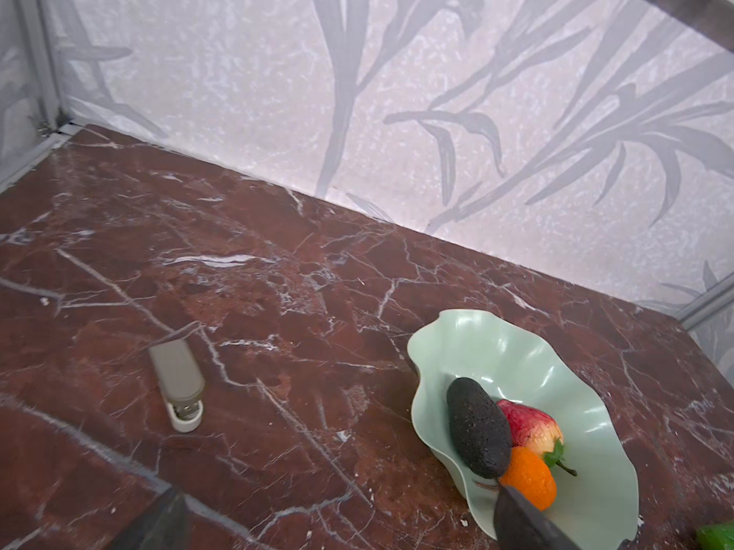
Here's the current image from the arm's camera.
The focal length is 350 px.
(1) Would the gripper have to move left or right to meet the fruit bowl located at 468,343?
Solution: right
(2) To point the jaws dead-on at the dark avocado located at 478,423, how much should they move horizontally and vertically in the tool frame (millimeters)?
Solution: right by 127 millimeters, down by 138 millimeters
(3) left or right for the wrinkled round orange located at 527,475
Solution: right
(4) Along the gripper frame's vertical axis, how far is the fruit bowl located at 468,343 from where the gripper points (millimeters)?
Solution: down by 118 millimeters
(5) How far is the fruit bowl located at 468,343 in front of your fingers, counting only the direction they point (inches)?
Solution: around 10.5 inches
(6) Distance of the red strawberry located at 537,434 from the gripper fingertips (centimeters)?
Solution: around 30.7 centimeters
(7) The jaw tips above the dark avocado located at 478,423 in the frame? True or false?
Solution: false
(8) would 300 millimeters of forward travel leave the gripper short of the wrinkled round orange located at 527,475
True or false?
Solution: false
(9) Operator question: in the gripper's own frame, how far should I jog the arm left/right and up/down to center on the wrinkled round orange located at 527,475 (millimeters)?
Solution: right by 162 millimeters, down by 164 millimeters
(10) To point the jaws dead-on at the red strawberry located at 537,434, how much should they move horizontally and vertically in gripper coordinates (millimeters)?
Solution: right by 190 millimeters, down by 159 millimeters
